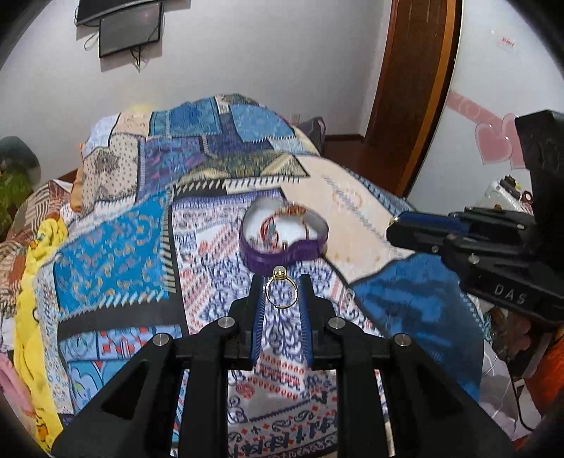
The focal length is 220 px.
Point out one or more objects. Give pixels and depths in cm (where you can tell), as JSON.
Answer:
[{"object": "wooden door", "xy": [416, 88], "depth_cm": 127.2}, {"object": "pale bead", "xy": [281, 294]}, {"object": "purple heart-shaped tin", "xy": [261, 260], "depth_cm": 20.8}]

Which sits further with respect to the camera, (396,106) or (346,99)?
(346,99)

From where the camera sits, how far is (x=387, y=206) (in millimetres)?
354

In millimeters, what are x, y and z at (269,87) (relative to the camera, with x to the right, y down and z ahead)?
(-99, -1045, 1373)

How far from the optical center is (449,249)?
0.096 meters

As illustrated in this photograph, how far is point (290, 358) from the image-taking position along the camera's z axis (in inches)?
6.29

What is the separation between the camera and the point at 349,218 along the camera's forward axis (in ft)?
1.038

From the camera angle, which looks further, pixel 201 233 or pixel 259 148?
pixel 259 148

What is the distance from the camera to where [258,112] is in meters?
0.725

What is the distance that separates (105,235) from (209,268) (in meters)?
0.172

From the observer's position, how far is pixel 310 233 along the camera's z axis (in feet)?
0.815

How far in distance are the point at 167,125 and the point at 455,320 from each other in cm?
85.8

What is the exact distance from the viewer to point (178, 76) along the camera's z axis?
101.5 centimetres

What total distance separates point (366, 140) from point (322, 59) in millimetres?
1007

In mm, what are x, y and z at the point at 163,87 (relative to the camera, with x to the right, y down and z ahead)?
(-761, -892, 1013)

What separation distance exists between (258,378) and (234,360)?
10.9 centimetres

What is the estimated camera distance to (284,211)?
0.264m
